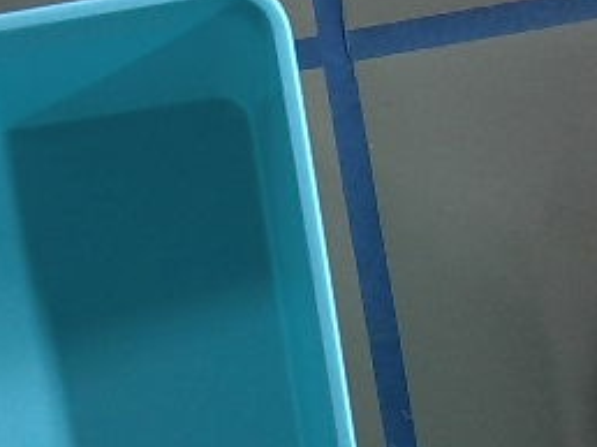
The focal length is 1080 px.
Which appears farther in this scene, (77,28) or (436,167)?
(436,167)

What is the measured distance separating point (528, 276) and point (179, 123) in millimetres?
121

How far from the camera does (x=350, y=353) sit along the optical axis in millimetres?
342

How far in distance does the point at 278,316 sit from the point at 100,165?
73 mm

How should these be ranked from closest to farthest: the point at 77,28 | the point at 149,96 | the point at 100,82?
the point at 77,28 → the point at 100,82 → the point at 149,96

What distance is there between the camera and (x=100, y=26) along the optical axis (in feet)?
0.829

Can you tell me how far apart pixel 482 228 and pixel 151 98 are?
111mm

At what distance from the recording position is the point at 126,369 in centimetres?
33.6

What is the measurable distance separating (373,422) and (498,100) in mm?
109

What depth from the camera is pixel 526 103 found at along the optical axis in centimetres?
34.7

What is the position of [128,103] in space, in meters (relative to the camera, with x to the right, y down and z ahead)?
(-0.052, -0.037, 0.330)

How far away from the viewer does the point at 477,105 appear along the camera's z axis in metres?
0.346

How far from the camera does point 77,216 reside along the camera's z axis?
0.338 m

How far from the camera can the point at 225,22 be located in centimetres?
26.5

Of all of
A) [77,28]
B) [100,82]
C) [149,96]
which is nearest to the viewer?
[77,28]

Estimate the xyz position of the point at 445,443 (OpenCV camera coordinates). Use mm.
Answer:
(47, 70, 342)

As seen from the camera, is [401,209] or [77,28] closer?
[77,28]

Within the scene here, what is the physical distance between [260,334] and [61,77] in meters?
0.102

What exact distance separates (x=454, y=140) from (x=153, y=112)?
0.095 meters

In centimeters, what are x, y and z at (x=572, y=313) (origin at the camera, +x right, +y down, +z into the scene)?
(8.7, 2.9, 34.5)

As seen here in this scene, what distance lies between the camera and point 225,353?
33.8cm

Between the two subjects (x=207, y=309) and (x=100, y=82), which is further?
(x=207, y=309)

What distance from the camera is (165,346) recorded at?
33.7 cm
